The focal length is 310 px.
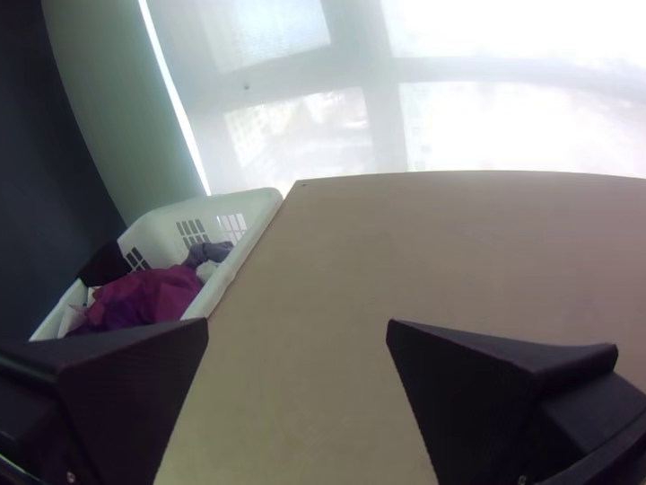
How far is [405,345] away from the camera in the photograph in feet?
0.31

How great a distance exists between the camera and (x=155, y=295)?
0.46m

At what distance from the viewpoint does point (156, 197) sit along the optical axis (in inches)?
40.83

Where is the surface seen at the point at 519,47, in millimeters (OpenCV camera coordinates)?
(458, -441, 493)

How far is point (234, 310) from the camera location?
13.33 inches

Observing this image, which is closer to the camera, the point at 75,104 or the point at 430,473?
the point at 430,473

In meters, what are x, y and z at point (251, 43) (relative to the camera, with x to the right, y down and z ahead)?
(-0.165, -0.493, 0.635)

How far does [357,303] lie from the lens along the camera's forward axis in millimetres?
312

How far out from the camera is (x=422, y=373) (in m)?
0.08

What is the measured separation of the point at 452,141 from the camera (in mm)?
685

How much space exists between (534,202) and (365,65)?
47.1cm

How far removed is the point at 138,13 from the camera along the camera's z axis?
1.984ft

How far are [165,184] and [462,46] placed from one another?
101.4cm

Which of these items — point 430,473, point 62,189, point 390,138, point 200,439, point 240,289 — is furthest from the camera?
point 62,189

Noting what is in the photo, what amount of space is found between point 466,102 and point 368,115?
0.794ft

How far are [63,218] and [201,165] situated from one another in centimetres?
63.5

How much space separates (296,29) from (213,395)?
0.73 m

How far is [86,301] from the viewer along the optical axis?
0.48 m

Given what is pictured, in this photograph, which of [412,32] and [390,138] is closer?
[412,32]

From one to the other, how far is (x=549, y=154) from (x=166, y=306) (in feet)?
2.99

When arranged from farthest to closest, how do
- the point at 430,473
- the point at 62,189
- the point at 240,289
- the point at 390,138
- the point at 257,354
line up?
the point at 62,189 → the point at 390,138 → the point at 240,289 → the point at 257,354 → the point at 430,473

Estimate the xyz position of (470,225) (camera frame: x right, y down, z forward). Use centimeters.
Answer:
(19.5, -2.2, 37.5)

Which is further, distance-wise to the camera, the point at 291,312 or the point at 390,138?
the point at 390,138
